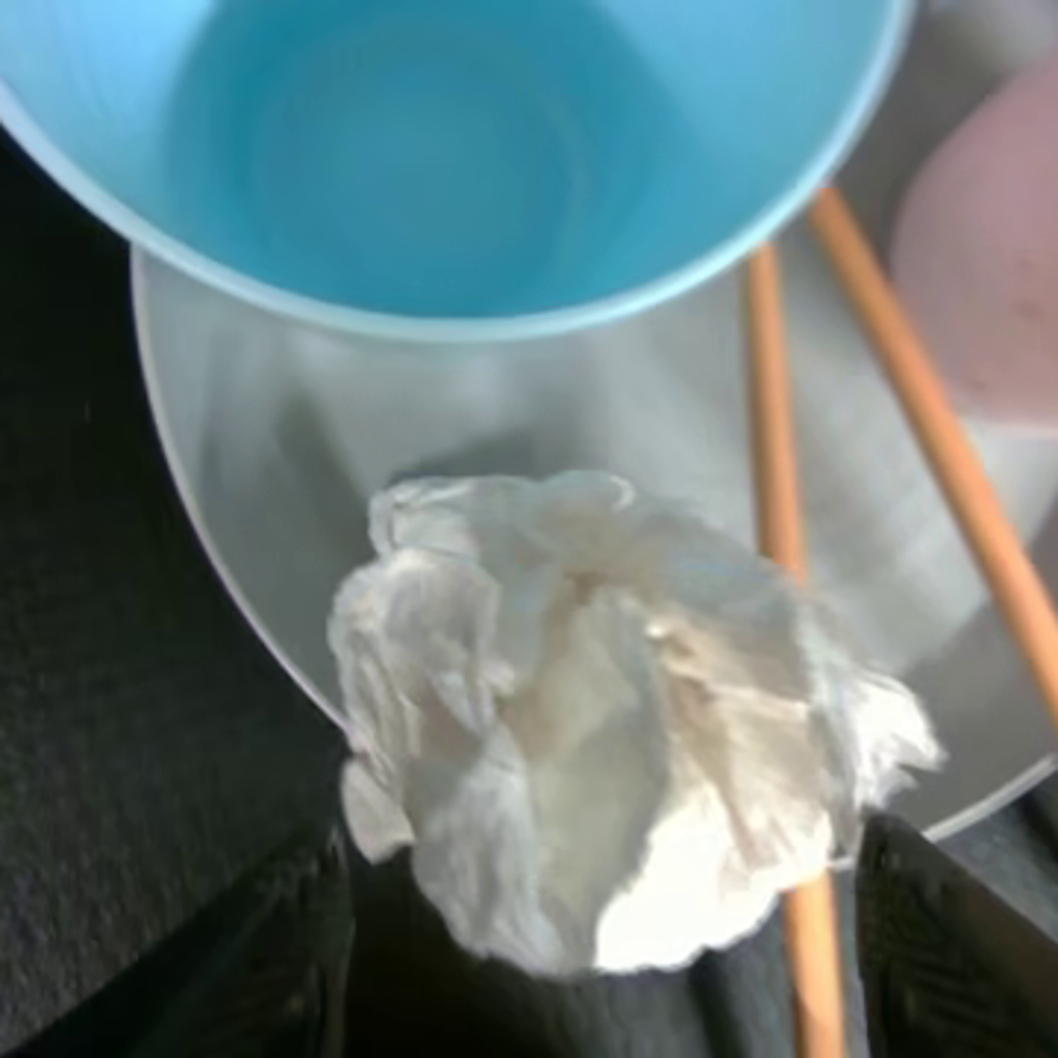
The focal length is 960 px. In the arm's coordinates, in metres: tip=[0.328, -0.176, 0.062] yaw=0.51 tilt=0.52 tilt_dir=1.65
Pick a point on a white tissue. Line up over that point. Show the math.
White tissue: at (630, 739)
Going straight down, the gripper lands at: (589, 852)
Error right in the image ≈ 0.005 m
Error up in the image ≈ 0.012 m
Image right, in the arm's axes = (cos(yaw), sin(yaw)) = (cos(0.51), sin(0.51)) = (0.873, 0.488)
Image up, in the arm's axes = (-sin(yaw), cos(yaw)) = (-0.488, 0.873)
Move = error right × image right + error up × image up = 0.005 × (0.873, 0.488) + 0.012 × (-0.488, 0.873) = (-0.001, 0.013) m
New position = tip + move = (0.328, -0.176) + (-0.001, 0.013) = (0.327, -0.163) m
Distance to move = √((-0.001)² + 0.013²) = 0.013 m
Lined up to begin with (within 0.02 m)? 0.013 < 0.02, so yes
